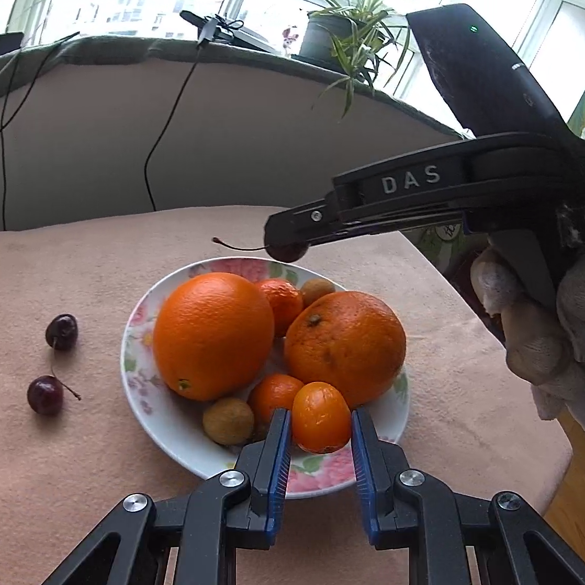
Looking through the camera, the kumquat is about 11.4 cm away.
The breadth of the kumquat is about 2.3 cm.
